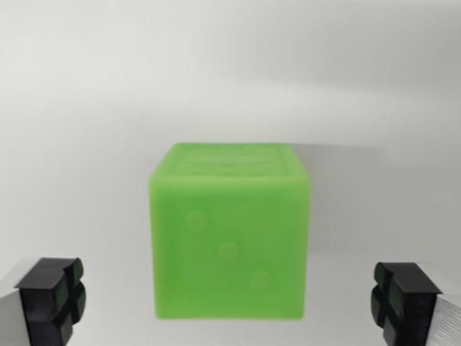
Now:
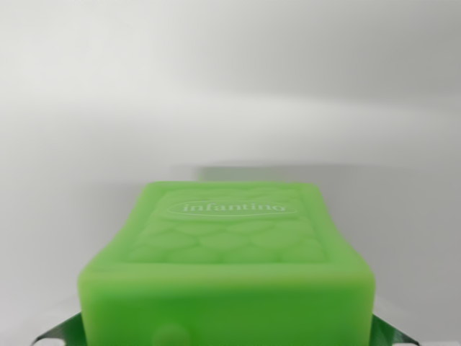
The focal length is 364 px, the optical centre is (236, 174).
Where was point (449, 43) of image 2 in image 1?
[399, 43]
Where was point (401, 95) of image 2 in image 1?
[364, 83]
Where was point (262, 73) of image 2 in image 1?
[257, 66]
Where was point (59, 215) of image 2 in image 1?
[97, 178]
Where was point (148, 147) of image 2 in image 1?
[168, 124]
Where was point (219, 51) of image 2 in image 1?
[223, 49]
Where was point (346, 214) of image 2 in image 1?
[323, 178]
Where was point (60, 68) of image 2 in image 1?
[102, 62]
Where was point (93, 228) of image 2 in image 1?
[124, 189]
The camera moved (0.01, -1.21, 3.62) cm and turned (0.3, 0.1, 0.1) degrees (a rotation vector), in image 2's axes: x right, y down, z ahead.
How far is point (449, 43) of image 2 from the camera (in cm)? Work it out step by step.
Match in image 1: (399, 43)
Lens distortion: small
Without the rotation = (399, 43) rotated by (-0.3, -0.1, -0.1) degrees = (398, 45)
Disparity in x = 398 − 449 = -51 px
Pixels from centre = 398 − 236 = 162 px
Depth = (focal length × move right − pixels from centre × move ahead) / disparity = (364 × 0.01 − 162 × 3.62) / (-51) = (3.64 − 586.44) / (-51) = -582.8 / (-51) = 11.4 cm
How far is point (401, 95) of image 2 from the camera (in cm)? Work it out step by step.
Match in image 1: (364, 83)
Lens distortion: small
Without the rotation = (364, 83) rotated by (-0.3, -0.1, -0.1) degrees = (363, 85)
Disparity in x = 363 − 401 = -38 px
Pixels from centre = 363 − 236 = 127 px
Depth = (focal length × move right − pixels from centre × move ahead) / disparity = (364 × 0.01 − 127 × 3.62) / (-38) = (3.64 − 459.74) / (-38) = -456.1 / (-38) = 12.0 cm
